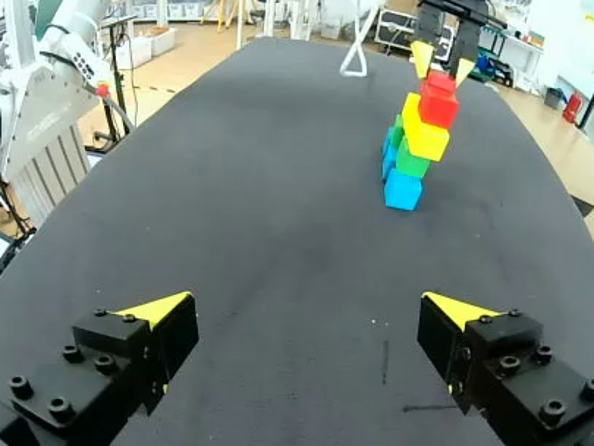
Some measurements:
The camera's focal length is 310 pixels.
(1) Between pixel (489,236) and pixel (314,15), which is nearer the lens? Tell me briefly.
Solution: It looks like pixel (489,236) is nearer.
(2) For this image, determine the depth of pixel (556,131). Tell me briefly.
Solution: 99.9 inches.
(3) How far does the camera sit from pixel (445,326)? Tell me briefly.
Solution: Approximately 3.1 inches.
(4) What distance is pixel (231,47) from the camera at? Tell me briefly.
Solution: 121.1 inches from the camera.
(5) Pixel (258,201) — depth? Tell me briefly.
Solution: Somewhere near 11.7 inches.
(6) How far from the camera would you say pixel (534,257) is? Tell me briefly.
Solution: Depth: 10.5 inches.
